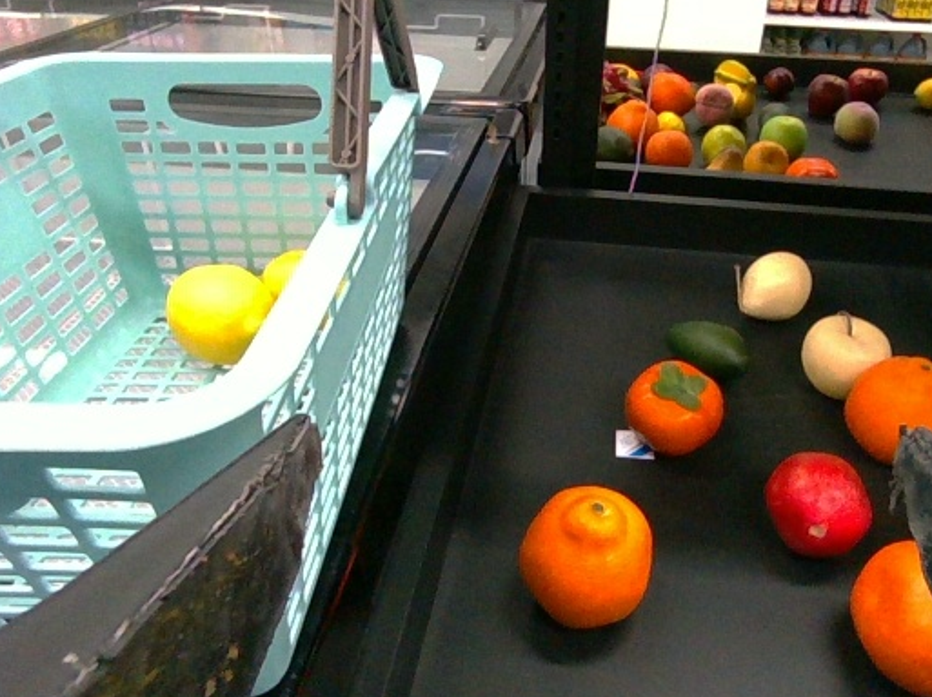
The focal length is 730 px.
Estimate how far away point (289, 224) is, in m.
0.535
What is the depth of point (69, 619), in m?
0.063
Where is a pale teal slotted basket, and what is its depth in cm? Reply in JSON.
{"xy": [71, 238], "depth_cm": 48.3}
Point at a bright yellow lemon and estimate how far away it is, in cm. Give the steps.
Pixel: (218, 313)
Edge pixels: (189, 352), (238, 265)
Apparent size = √((238 - 189)² + (352 - 265)²) = 100 px
True size ≈ 6.4 cm
Distance from the camera = focal length × true size / apparent size = 730 × 6.4 / 100 = 46.7 cm
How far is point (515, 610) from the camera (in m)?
0.513
